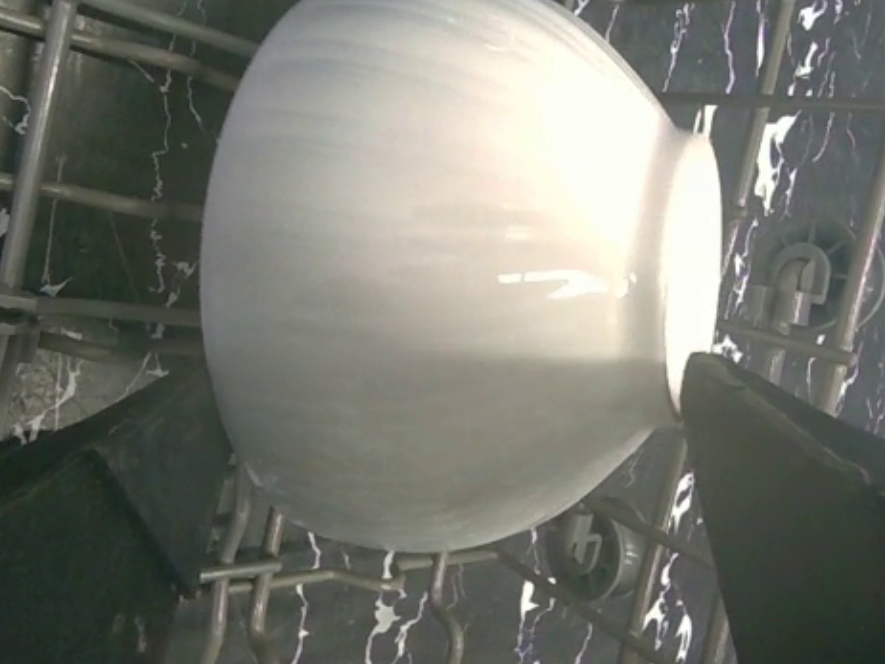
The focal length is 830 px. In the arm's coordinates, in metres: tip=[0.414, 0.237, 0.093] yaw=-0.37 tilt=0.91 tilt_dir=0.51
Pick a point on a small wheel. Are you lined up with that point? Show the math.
Small wheel: at (590, 546)
Where the gripper would land, going straight down: (460, 369)
Error right in the image: about 0.076 m
Error up in the image: about -0.081 m
Image right, in the arm's axes = (cos(yaw), sin(yaw)) = (cos(-0.37), sin(-0.37)) = (0.932, -0.362)
Image up, in the arm's axes = (-sin(yaw), cos(yaw)) = (0.362, 0.932)
Move = error right * image right + error up * image up = 0.076 * (0.932, -0.362) + (-0.081) * (0.362, 0.932) = (0.042, -0.103) m
Goal = tip + move = (0.414, 0.237) + (0.042, -0.103) = (0.456, 0.134) m
Distance to move = sqrt(0.042^2 + (-0.103)^2) = 0.111 m
Lined up (within 0.02 m)? 0.111 >= 0.02, so no
